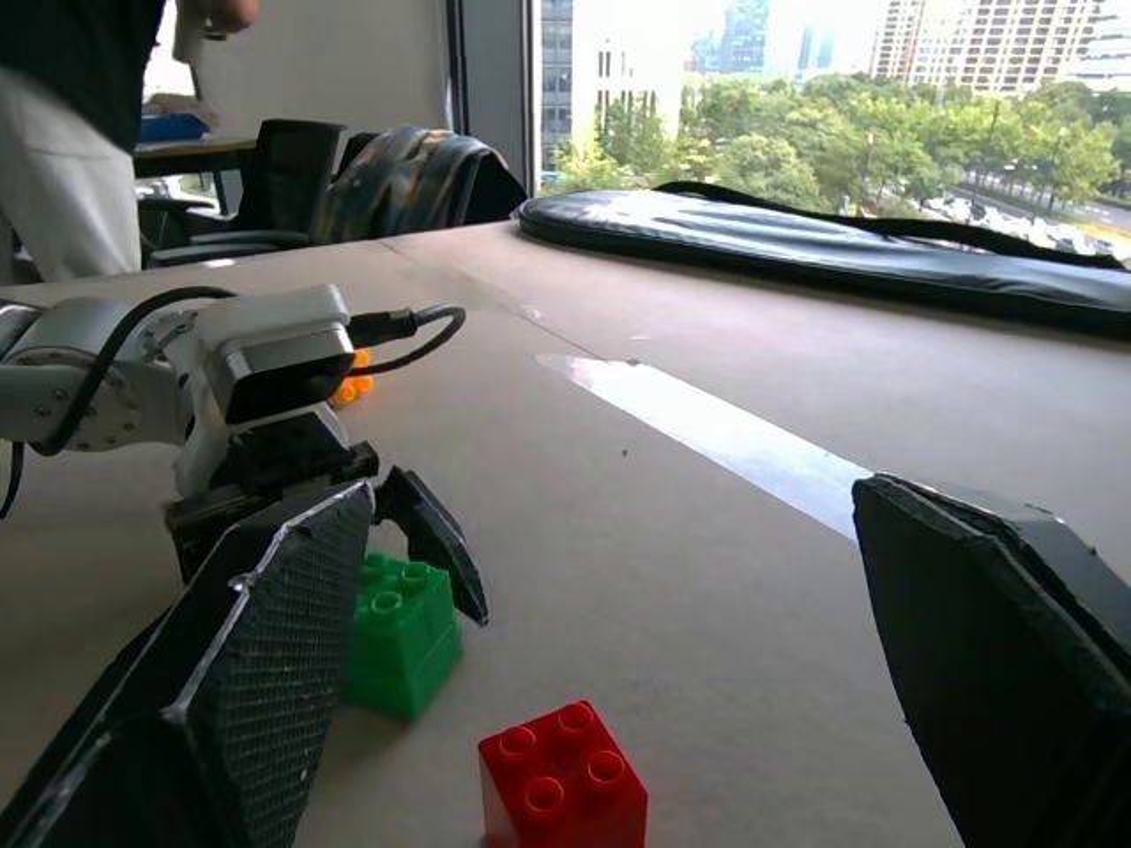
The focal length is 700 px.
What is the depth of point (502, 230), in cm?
86.0
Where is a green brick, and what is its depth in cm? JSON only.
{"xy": [407, 649], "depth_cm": 21.1}
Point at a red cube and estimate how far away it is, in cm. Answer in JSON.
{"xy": [562, 787], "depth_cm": 15.9}
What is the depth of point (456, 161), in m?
1.079
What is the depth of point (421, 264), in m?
0.731
